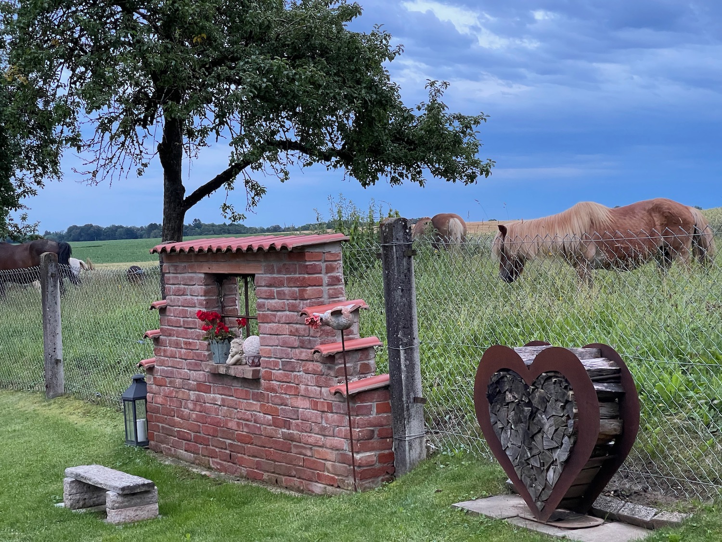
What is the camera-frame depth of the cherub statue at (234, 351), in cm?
641.4
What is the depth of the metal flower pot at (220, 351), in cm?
655.9
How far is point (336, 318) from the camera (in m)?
5.238
